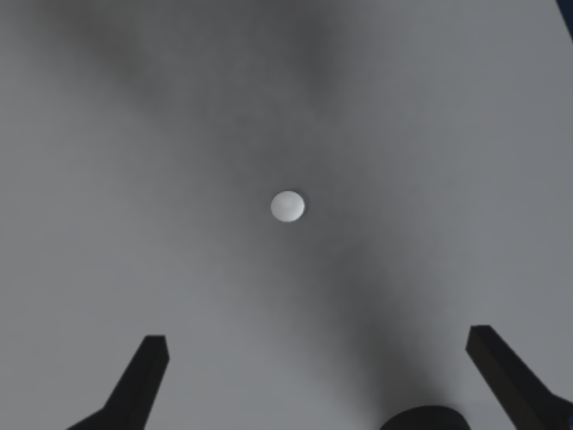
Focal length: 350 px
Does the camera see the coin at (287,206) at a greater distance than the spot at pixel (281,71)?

Yes

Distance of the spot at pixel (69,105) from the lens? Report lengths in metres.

It's 0.196 m away.

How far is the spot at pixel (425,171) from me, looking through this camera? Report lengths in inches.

Estimated at 8.9 in.

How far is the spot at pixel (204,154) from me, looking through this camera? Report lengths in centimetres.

Close to 21.2 cm.

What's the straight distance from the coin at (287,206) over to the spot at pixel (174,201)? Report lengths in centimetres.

approx 7.1 cm

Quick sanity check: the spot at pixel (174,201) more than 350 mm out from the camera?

No

